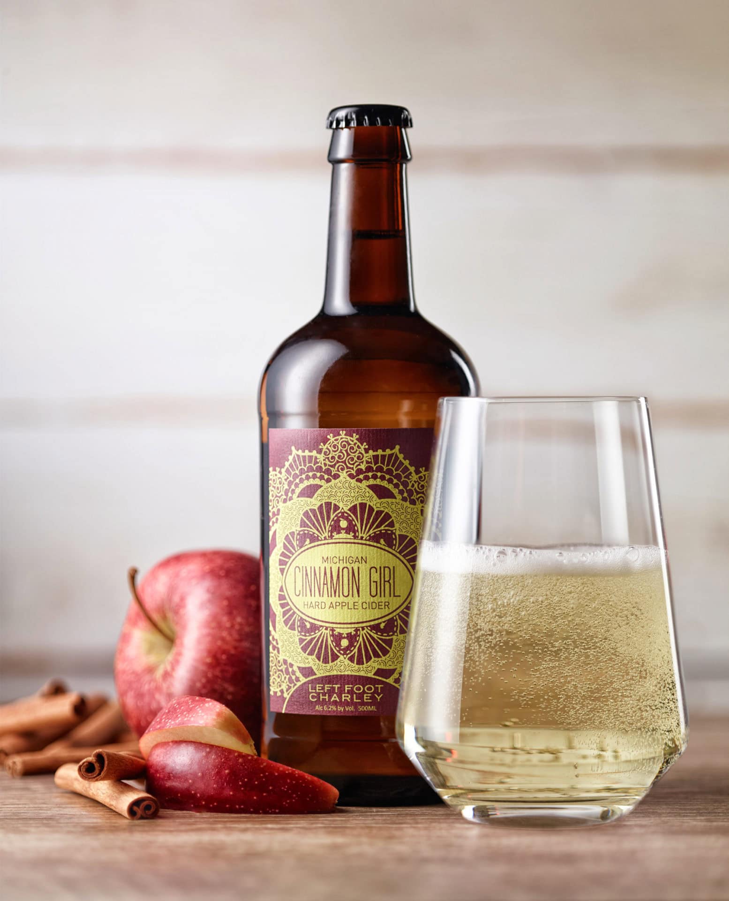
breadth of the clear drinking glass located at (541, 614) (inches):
3
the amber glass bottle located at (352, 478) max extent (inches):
9
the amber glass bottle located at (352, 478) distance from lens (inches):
22
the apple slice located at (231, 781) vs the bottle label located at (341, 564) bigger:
bottle label
